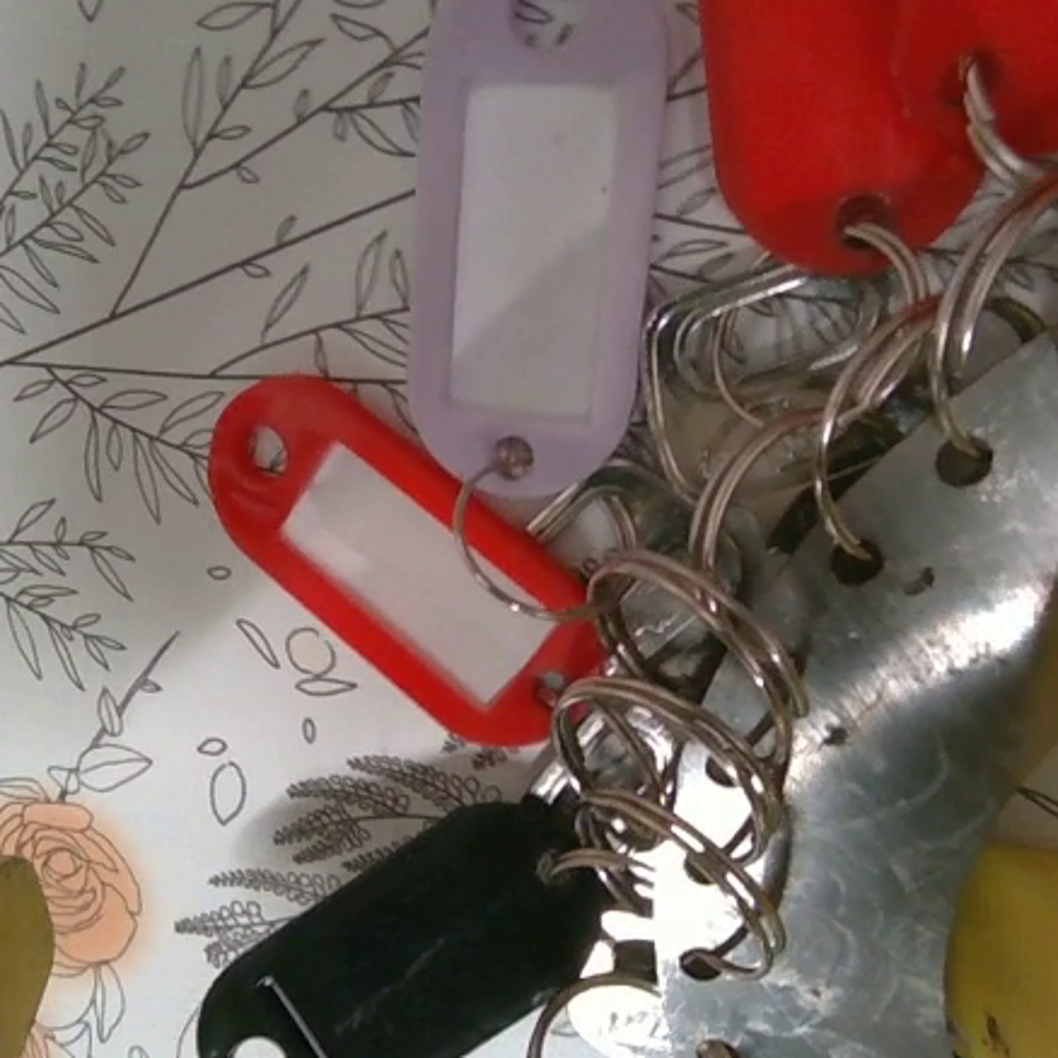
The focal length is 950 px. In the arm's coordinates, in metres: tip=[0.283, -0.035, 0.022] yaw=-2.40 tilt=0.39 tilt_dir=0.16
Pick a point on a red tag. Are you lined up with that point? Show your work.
Red tag: pixel (346, 527)
Going straight down, the gripper lands at: (501, 876)
Error right in the image ~ -0.019 m
Error up in the image ~ 0.034 m
Image right, in the arm's axes = (cos(yaw), sin(yaw)) = (cos(-2.40), sin(-2.40)) = (-0.737, -0.675)
Image up, in the arm's axes = (-sin(yaw), cos(yaw)) = (0.675, -0.737)
Move = error right * image right + error up * image up = -0.019 * (-0.737, -0.675) + 0.034 * (0.675, -0.737) = (0.037, -0.012) m
Target = tip + move = (0.283, -0.035) + (0.037, -0.012) = (0.320, -0.047) m
Length of the move = sqrt(0.037**2 + (-0.012)**2) = 0.039 m
Lined up (within 0.02 m)? 0.039 >= 0.02, so no
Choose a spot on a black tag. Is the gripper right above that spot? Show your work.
Black tag: pixel (450, 938)
Going straight down, the gripper lands at: (501, 876)
Error right in the image ~ -0.004 m
Error up in the image ~ -0.006 m
Image right, in the arm's axes = (cos(yaw), sin(yaw)) = (cos(-2.40), sin(-2.40)) = (-0.737, -0.675)
Image up, in the arm's axes = (-sin(yaw), cos(yaw)) = (0.675, -0.737)
Move = error right * image right + error up * image up = -0.004 * (-0.737, -0.675) + (-0.006) * (0.675, -0.737) = (-0.001, 0.007) m
Target = tip + move = (0.283, -0.035) + (-0.001, 0.007) = (0.282, -0.028) m
Length of the move = sqrt((-0.001)**2 + 0.007**2) = 0.007 m
Lined up (within 0.02 m)? 0.007 < 0.02, so yes
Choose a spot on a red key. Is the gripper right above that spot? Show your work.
Red key: pixel (820, 148)
Going straight down, the gripper lands at: (501, 876)
Error right in the image ~ 0.026 m
Error up in the image ~ 0.068 m
Image right, in the arm's axes = (cos(yaw), sin(yaw)) = (cos(-2.40), sin(-2.40)) = (-0.737, -0.675)
Image up, in the arm's axes = (-sin(yaw), cos(yaw)) = (0.675, -0.737)
Move = error right * image right + error up * image up = 0.026 * (-0.737, -0.675) + 0.068 * (0.675, -0.737) = (0.027, -0.068) m
Target = tip + move = (0.283, -0.035) + (0.027, -0.068) = (0.310, -0.103) m
Length of the move = sqrt(0.027**2 + (-0.068)**2) = 0.073 m
Lined up (within 0.02 m)? 0.073 >= 0.02, so no
